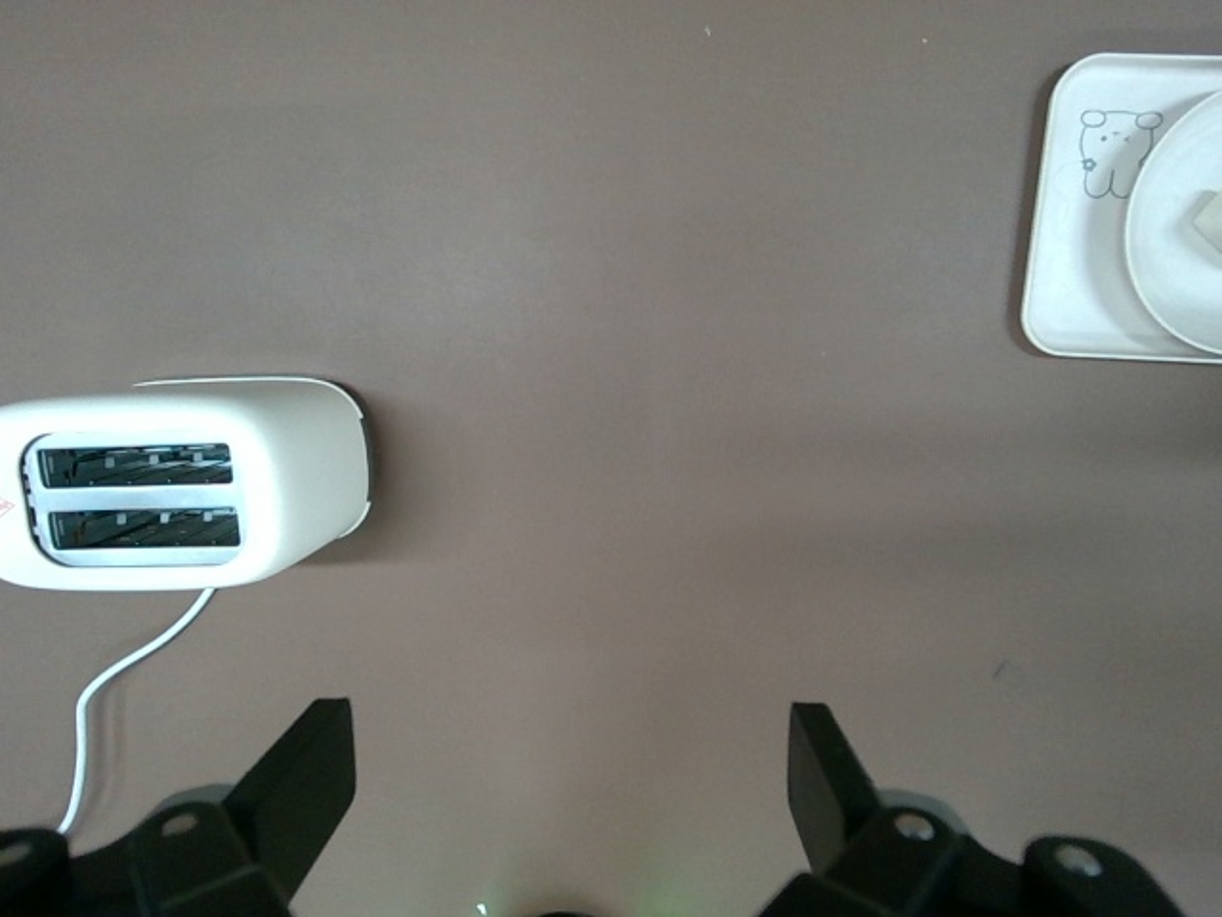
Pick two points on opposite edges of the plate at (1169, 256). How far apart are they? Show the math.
True size ≈ 15.7 cm
Edge pixels: (1173, 125), (1173, 335)
Size in pixels = 335 − 125 = 210 px
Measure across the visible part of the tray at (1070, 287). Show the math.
True size ≈ 22.6 cm
Edge pixels: (1121, 54), (1121, 358)
Size in pixels = 358 − 54 = 304 px
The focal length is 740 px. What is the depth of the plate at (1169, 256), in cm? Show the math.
Depth = focal length × true size / size in pixels = 740 × 15.7 / 210 = 55.3 cm
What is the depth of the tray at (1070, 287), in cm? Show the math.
Depth = focal length × true size / size in pixels = 740 × 22.6 / 304 = 55.0 cm
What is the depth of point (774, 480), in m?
0.62
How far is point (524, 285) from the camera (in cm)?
59.7
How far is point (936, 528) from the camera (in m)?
0.62
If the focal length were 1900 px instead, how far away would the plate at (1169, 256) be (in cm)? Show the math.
Depth = focal length × true size / size in pixels = 1900 × 15.7 / 210 = 142.0 cm
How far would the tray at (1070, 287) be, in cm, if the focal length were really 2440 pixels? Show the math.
Depth = focal length × true size / size in pixels = 2440 × 22.6 / 304 = 181.4 cm
